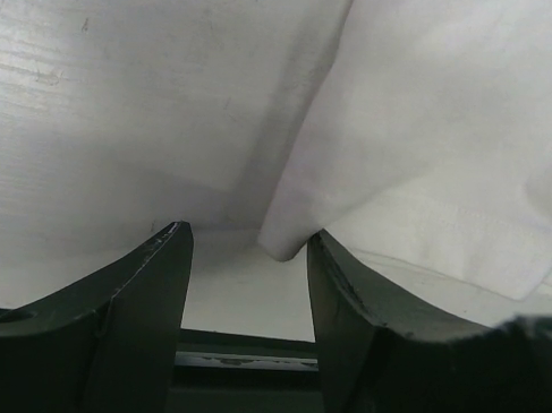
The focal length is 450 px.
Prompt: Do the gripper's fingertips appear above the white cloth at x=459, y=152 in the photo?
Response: No.

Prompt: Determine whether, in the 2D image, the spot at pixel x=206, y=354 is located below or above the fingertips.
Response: The spot at pixel x=206, y=354 appears below the fingertips in the 2D image.

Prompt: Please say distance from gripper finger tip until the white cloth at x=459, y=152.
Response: About 8.0 cm straight-line.

